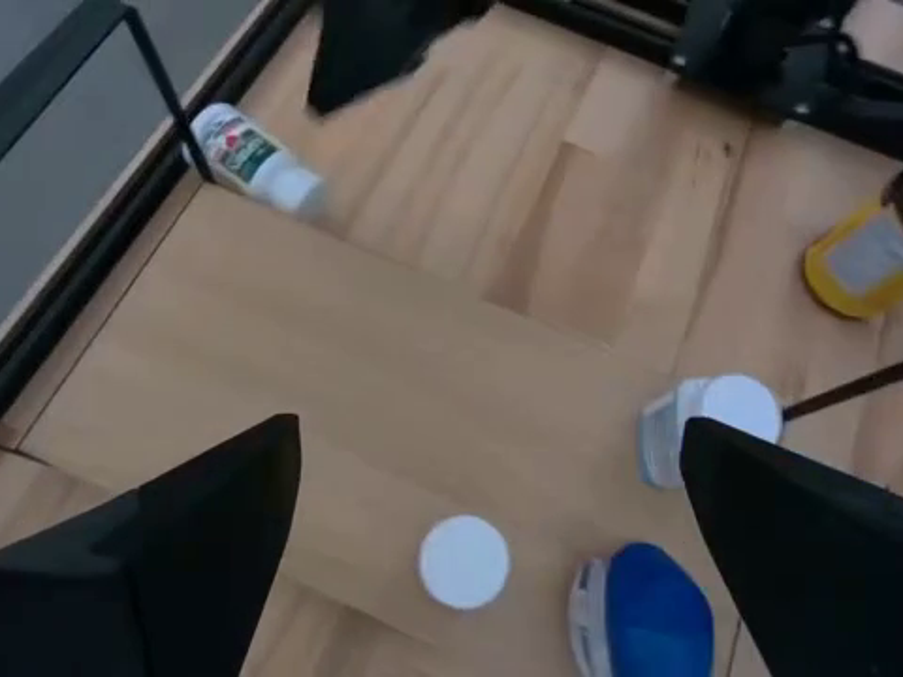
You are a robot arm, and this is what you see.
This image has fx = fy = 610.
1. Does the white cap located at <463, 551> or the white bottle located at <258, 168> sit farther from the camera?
white bottle
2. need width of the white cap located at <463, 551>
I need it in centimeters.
3.8
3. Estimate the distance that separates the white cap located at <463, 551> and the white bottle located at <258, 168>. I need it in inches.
11.3
